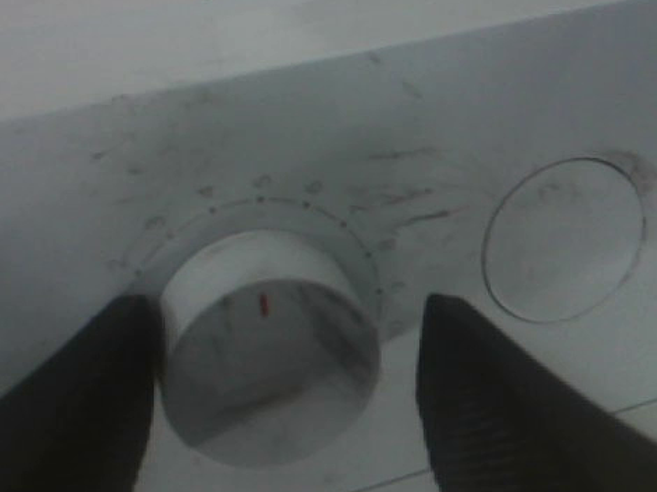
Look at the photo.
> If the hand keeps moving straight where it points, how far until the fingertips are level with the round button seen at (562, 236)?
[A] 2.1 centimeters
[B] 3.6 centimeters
A
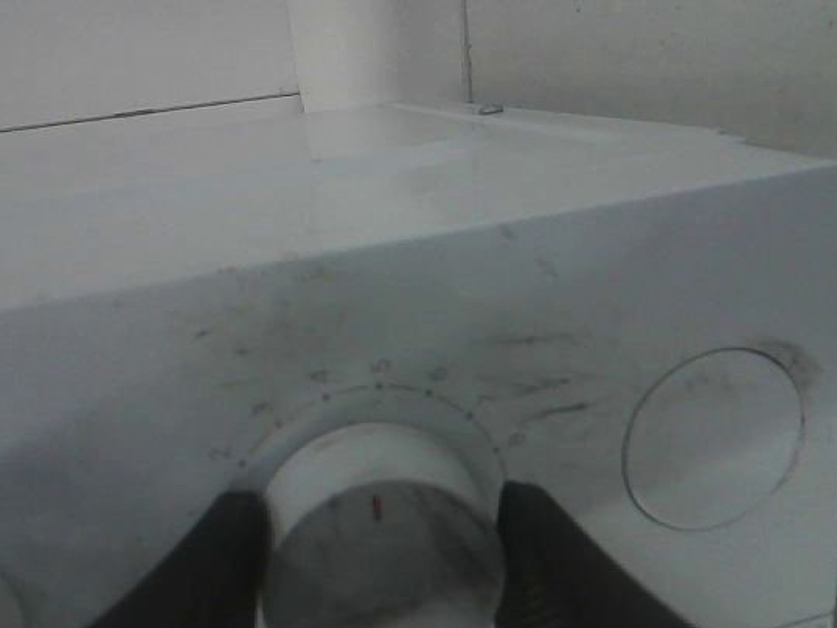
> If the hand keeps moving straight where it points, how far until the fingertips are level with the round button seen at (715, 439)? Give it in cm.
2.0 centimeters.
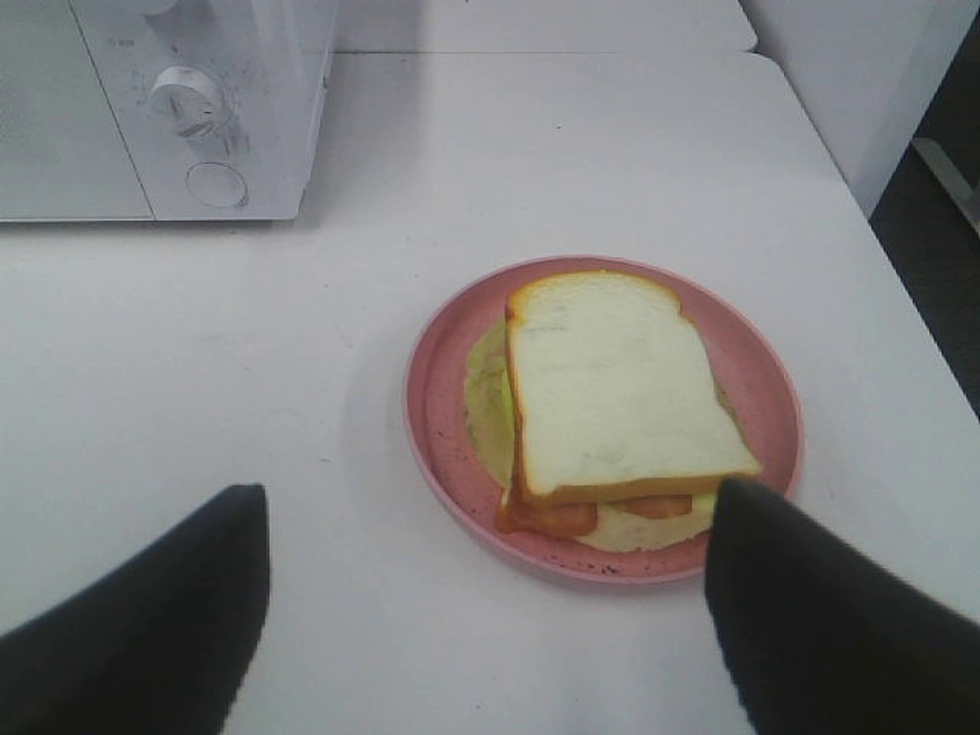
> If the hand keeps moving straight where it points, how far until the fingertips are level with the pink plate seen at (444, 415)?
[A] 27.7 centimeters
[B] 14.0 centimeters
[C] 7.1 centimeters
A
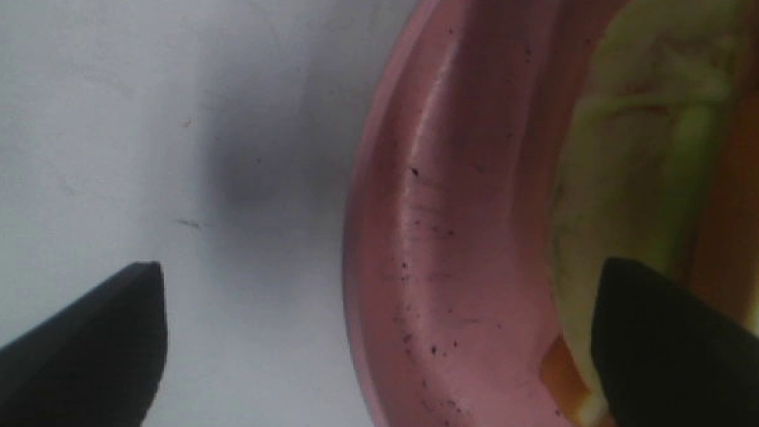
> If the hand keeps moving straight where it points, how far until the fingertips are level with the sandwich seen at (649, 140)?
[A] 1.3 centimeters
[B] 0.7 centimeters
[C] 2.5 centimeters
C
